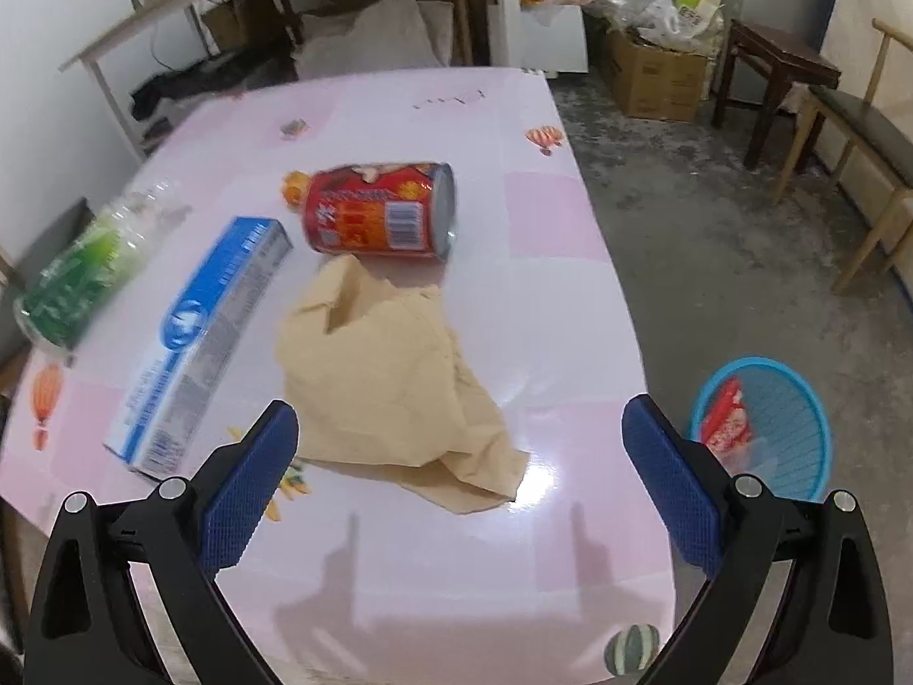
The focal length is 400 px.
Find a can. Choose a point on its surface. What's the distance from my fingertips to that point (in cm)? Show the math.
Where the fingertips would meet: pixel (459, 403), depth ≈ 12.9 cm
Can: pixel (380, 211), depth ≈ 22.8 cm
Forward = object depth − fingertip depth = 22.8 − 12.9 = 9.9 cm
Right of the fingertips ≈ -4.5 cm
Down from the fingertips ≈ -8.4 cm
Straight-line distance = √(forward² + right² + down²) = √(9.9² + (-4.5)² + (-8.4)²) = 13.7 cm
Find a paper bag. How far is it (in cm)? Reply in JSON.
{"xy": [390, 365], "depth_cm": 18.3}
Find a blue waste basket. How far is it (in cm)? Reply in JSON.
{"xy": [783, 424], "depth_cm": 44.3}
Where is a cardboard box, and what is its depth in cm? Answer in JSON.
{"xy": [658, 70], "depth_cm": 106.7}
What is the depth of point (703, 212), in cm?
92.5
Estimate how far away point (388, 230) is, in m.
0.232
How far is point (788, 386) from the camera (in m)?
0.431
